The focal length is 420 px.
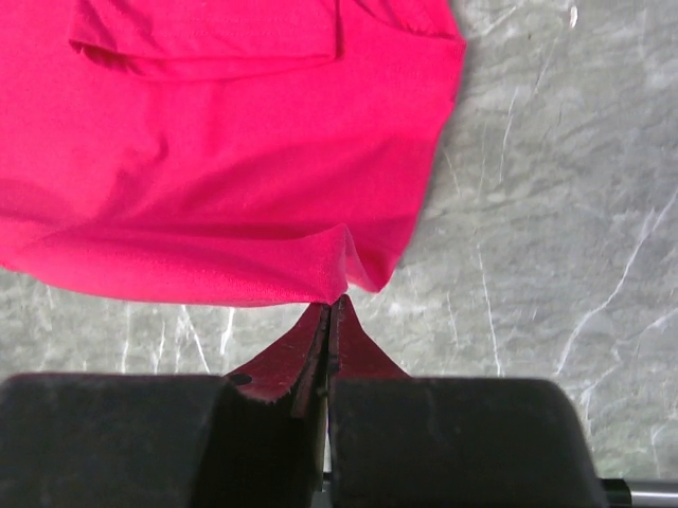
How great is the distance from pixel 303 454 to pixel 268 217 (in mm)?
211

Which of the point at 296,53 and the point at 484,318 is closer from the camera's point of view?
the point at 296,53

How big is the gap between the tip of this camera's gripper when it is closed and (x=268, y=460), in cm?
9.7

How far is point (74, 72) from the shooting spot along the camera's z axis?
0.26 m

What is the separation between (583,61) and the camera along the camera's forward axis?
0.21 m

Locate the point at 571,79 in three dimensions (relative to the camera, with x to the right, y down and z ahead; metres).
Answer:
(0.115, -0.088, 0.212)

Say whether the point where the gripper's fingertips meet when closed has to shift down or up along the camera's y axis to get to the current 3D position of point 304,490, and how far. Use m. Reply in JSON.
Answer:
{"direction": "down", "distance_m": 0.025}

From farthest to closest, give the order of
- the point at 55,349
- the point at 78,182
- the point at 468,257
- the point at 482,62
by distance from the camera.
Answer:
the point at 55,349 → the point at 78,182 → the point at 468,257 → the point at 482,62

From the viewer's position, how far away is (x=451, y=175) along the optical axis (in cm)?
23.7

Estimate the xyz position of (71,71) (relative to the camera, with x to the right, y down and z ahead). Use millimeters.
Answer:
(-175, -115, 261)

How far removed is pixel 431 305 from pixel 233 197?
0.465ft

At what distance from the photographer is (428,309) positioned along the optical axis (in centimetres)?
26.2

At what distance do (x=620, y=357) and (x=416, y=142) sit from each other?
17.6 centimetres

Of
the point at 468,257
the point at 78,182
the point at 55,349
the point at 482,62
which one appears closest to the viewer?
the point at 482,62

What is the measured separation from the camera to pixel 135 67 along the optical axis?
247 millimetres

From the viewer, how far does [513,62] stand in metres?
0.21

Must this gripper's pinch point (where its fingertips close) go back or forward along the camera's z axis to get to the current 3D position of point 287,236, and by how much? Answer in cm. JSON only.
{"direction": "forward", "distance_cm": 11.2}

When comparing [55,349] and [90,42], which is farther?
[55,349]

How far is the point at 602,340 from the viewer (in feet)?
0.80

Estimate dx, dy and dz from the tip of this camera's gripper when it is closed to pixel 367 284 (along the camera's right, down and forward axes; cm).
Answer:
(1.7, 0.1, 10.3)

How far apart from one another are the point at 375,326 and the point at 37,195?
0.829ft

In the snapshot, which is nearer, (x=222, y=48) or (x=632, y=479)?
(x=222, y=48)

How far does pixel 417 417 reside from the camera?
32 millimetres

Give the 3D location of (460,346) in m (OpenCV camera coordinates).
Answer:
(0.072, 0.060, 0.265)

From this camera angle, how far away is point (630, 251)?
22.8 cm

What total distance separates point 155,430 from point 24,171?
13.37 inches

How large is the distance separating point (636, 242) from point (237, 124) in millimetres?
236
